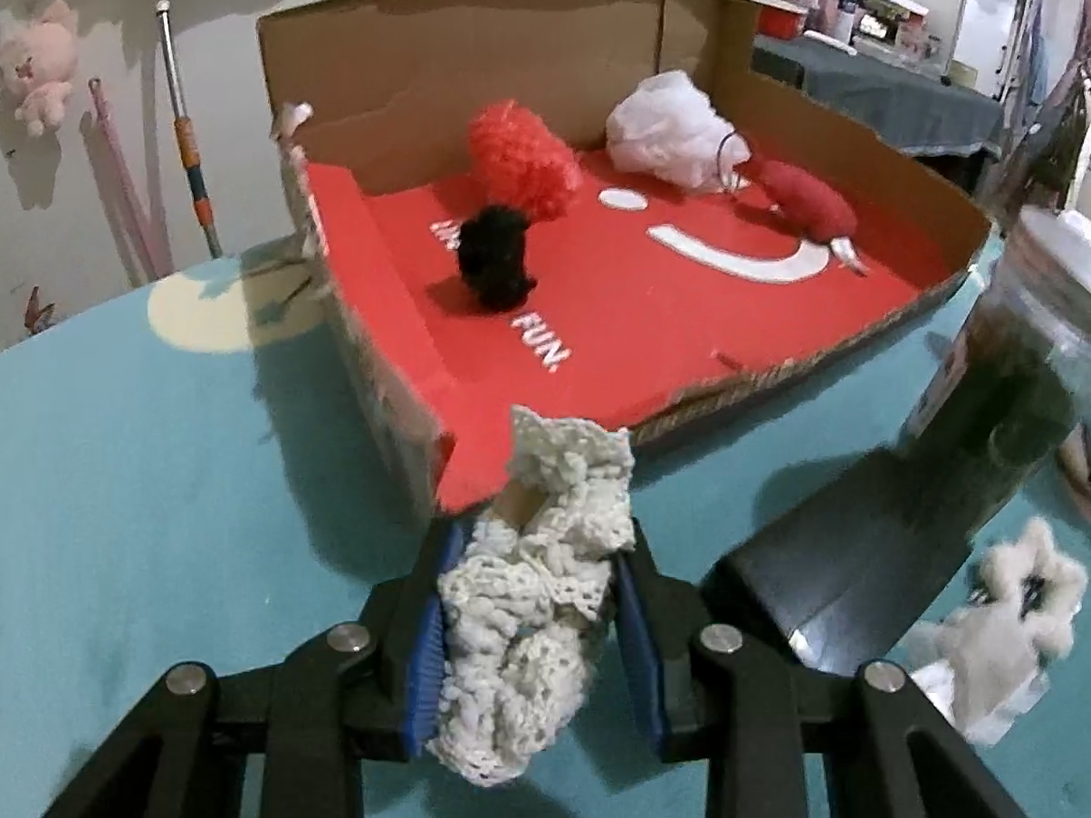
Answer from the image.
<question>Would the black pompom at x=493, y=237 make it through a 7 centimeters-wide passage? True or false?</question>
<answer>true</answer>
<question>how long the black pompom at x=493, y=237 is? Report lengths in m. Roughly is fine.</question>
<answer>~0.05 meters</answer>
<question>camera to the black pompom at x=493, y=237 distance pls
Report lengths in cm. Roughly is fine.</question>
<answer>~24 centimeters</answer>
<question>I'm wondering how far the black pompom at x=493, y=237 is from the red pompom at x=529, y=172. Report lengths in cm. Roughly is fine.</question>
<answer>~8 centimeters</answer>
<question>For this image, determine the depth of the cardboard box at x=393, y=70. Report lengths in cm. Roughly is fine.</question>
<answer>~29 centimeters</answer>
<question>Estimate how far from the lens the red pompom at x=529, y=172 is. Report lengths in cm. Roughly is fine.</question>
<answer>~29 centimeters</answer>
